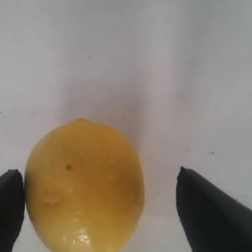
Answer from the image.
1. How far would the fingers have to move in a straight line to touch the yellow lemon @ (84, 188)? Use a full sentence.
Right now, the yellow lemon @ (84, 188) is 0.024 m from the gripper tips.
